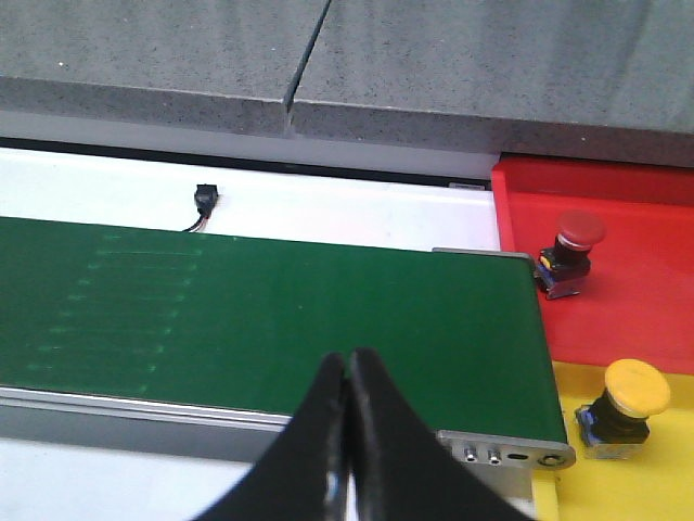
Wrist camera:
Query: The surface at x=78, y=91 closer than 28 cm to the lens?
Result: no
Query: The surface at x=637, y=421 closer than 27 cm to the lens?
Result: no
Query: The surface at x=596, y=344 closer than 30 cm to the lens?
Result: no
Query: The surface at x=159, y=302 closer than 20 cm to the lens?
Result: no
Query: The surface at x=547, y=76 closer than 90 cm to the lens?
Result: yes
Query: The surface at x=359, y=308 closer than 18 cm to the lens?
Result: no
